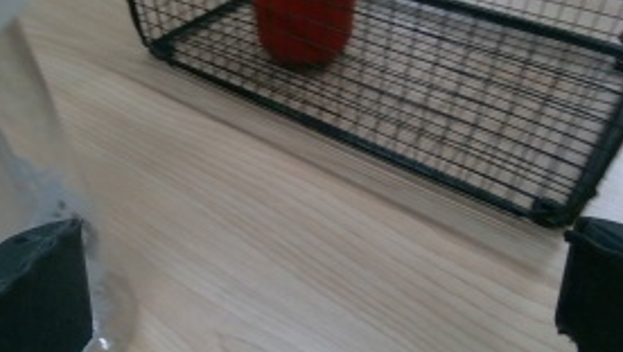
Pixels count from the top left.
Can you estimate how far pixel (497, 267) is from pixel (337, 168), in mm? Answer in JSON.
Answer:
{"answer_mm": 104}
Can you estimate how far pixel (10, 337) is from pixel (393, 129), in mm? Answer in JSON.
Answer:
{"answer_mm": 276}
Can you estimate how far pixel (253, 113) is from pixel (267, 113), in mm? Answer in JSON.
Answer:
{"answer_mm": 9}
